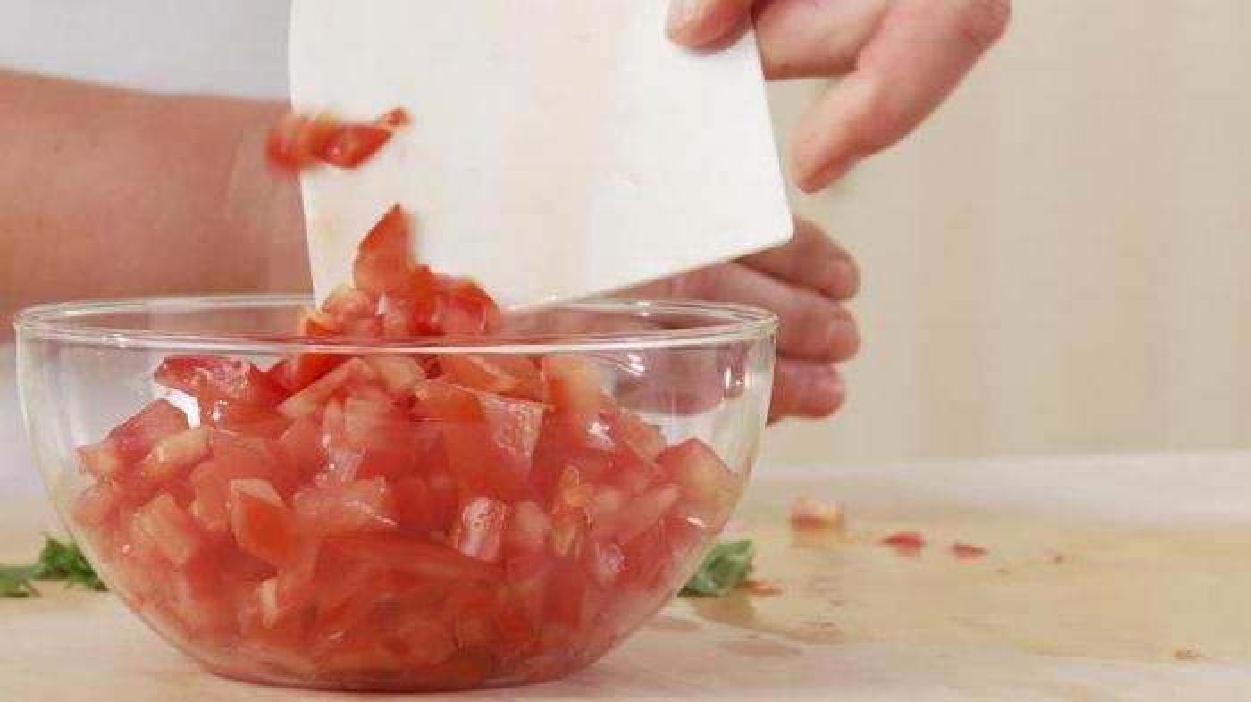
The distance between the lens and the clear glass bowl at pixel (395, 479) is 35.2 inches.
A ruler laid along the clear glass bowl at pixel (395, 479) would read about 7.6 inches.
